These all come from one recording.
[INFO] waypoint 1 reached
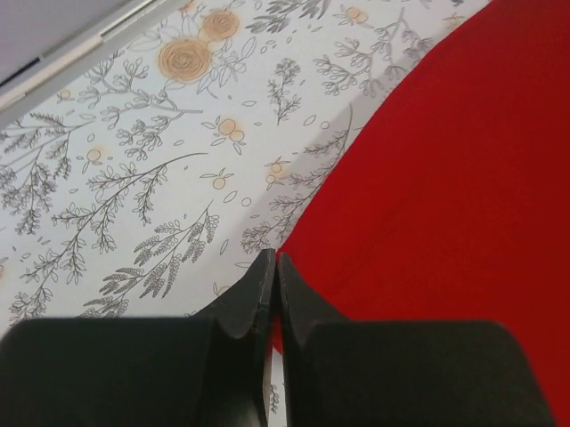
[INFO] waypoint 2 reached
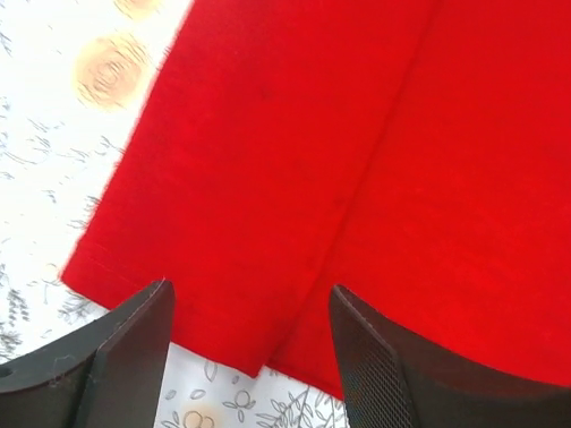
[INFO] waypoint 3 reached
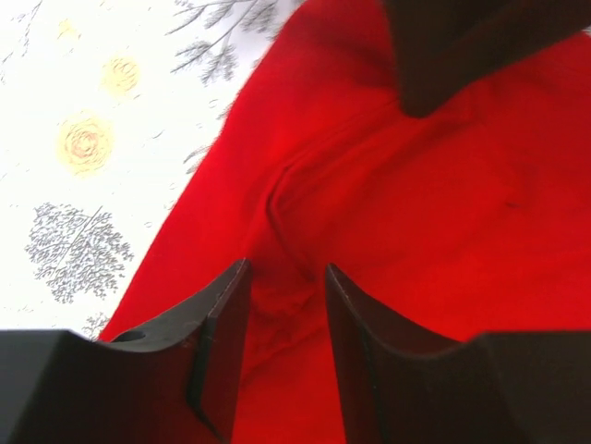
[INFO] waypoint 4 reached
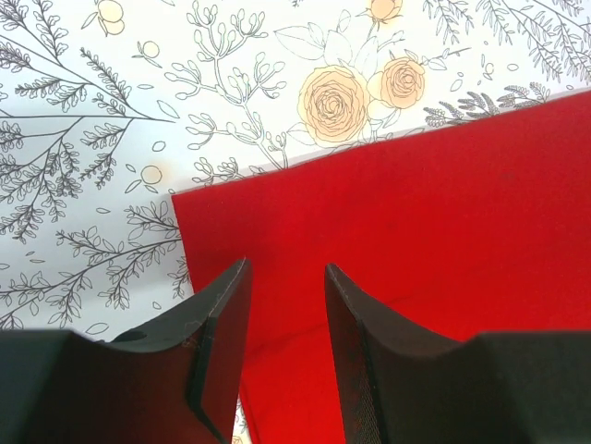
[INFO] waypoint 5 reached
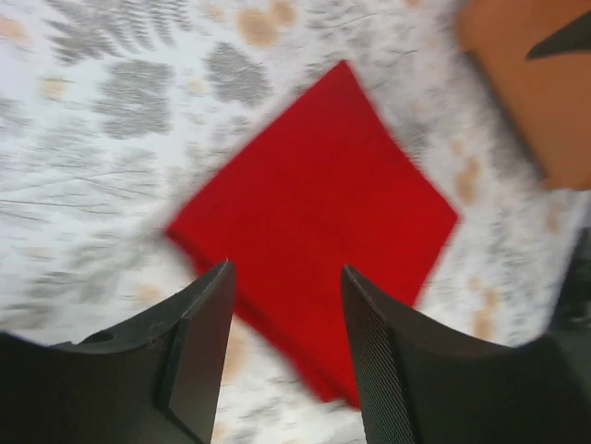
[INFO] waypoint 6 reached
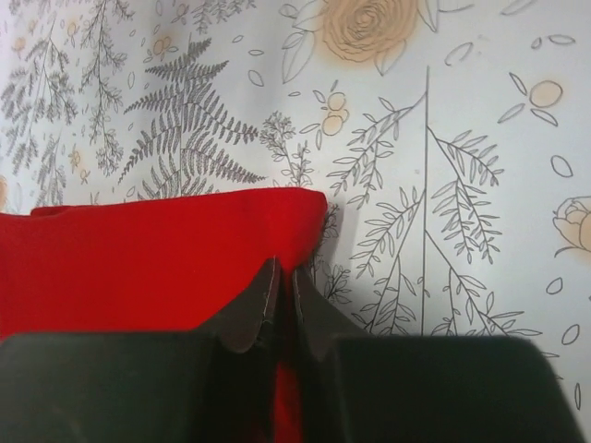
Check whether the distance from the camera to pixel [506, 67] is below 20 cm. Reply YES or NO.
YES
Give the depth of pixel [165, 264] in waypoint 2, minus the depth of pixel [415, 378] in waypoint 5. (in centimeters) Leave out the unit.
13.3
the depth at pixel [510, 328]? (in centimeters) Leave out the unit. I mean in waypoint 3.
18.0
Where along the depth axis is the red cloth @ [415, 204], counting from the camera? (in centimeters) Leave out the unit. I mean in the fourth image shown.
20.8
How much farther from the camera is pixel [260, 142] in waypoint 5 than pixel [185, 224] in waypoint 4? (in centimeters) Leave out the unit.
12.4
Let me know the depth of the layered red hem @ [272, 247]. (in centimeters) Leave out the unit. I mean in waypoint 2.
19.3
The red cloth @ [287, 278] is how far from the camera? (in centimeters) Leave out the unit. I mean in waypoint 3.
18.2
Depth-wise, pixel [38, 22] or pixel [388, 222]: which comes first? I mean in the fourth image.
pixel [38, 22]
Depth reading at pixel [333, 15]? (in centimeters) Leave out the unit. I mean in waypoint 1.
27.2
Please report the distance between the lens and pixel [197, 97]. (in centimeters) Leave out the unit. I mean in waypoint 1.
25.2
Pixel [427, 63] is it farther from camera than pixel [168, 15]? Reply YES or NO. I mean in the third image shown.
NO
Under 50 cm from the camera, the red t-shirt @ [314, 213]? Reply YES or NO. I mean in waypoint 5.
YES
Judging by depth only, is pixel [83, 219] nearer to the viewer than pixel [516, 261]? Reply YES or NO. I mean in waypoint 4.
YES
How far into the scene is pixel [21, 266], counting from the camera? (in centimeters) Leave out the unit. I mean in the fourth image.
16.3
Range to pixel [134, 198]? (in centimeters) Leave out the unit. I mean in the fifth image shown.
25.0
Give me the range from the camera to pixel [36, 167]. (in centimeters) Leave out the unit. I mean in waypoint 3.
19.7
